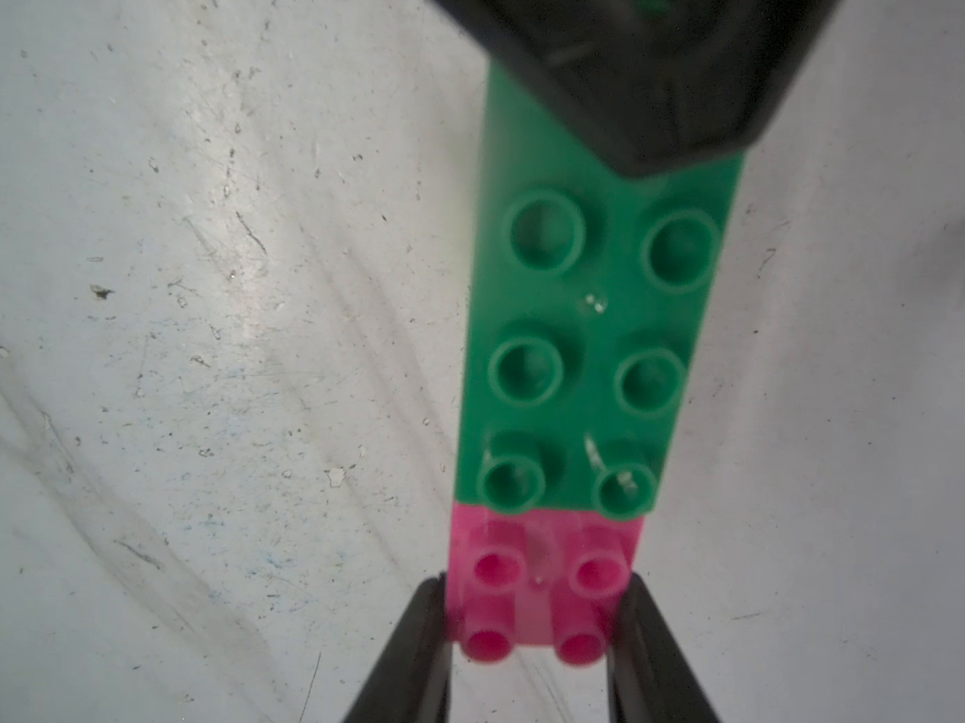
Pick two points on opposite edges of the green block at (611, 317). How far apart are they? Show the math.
Physical span ≈ 3.1 cm
Edge pixels: (472, 282), (696, 339)
Apparent span = √((696 - 472)² + (339 - 282)²) = 231 px
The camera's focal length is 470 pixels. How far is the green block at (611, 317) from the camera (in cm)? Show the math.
Distance = focal length × physical span / apparent span = 470 × 3.1 / 231 = 6.3 cm
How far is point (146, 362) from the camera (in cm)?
16.2
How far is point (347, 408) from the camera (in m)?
0.173
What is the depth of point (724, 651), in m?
0.235
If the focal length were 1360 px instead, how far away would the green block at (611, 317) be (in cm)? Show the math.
Distance = focal length × physical span / apparent span = 1360 × 3.1 / 231 = 18.3 cm
